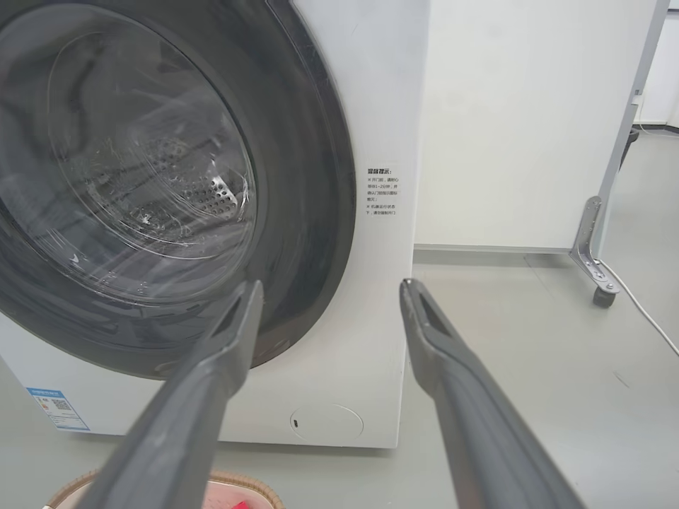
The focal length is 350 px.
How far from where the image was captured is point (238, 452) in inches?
23.36

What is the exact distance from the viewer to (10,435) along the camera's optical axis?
64.7cm

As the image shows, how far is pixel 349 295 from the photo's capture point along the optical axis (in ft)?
1.368

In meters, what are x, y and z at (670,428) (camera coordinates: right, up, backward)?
(0.599, -0.312, -0.573)

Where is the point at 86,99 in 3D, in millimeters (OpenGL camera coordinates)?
(-268, 164, -374)

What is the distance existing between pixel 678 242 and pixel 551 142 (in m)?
0.745

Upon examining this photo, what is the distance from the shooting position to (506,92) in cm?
85.9

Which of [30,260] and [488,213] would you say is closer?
[30,260]

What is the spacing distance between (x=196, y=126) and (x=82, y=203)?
0.195m

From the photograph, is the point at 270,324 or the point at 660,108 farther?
the point at 660,108

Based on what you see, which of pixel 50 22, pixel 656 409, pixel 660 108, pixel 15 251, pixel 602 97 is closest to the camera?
pixel 50 22

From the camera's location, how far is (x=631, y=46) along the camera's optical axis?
2.548 feet

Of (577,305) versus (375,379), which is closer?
(375,379)

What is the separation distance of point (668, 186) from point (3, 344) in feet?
8.208

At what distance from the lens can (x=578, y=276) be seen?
41.26 inches

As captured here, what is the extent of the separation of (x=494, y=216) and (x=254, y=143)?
2.783 feet

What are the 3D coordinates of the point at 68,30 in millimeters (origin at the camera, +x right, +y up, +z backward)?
(-246, 204, -320)

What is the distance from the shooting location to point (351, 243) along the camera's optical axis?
350 mm

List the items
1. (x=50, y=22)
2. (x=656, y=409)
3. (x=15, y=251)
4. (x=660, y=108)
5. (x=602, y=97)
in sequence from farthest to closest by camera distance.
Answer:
1. (x=660, y=108)
2. (x=602, y=97)
3. (x=656, y=409)
4. (x=15, y=251)
5. (x=50, y=22)

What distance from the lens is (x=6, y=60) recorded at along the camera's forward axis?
1.095 feet

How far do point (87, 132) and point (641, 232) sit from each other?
1.638 metres

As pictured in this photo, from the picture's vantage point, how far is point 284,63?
0.960ft

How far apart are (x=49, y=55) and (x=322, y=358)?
440 mm
